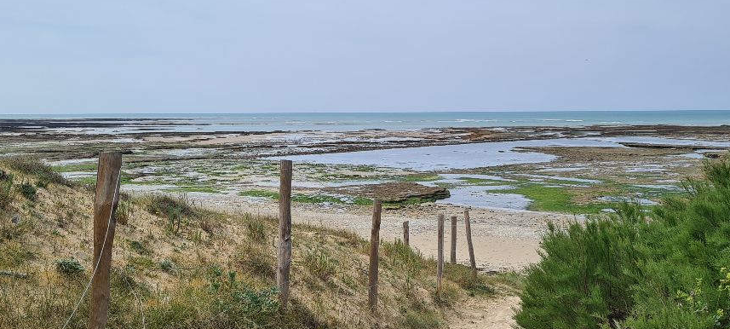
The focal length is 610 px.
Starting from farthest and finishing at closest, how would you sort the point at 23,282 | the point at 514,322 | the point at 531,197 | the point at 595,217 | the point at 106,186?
the point at 531,197
the point at 514,322
the point at 595,217
the point at 23,282
the point at 106,186

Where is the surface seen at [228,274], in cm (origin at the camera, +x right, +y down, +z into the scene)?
(-223, 182, 1014)

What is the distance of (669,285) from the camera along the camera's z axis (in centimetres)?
540

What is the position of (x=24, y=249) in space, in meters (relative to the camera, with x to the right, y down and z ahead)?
(-4.74, 1.19, 8.79)

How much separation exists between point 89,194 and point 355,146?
57952 mm

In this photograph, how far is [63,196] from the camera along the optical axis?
40.3ft

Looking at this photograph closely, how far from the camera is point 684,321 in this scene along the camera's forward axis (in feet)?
14.2

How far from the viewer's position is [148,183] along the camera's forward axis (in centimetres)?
3708

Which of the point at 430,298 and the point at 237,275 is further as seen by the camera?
the point at 430,298

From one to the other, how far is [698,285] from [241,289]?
6023 millimetres

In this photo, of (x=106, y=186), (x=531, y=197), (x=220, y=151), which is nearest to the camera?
(x=106, y=186)

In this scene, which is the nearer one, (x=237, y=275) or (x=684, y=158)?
(x=237, y=275)

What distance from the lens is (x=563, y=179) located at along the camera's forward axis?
130 ft

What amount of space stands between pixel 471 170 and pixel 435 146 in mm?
28560

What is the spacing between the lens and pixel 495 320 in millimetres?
14073

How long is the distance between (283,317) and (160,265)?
8.51 feet

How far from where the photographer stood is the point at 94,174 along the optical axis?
128ft

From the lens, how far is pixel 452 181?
40233 mm

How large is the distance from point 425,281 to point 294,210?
50.8ft

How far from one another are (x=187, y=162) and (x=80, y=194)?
128 ft

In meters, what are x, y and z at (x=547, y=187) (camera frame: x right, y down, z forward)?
(11.03, 1.42, 36.03)

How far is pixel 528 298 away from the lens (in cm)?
919

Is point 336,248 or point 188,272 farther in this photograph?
point 336,248
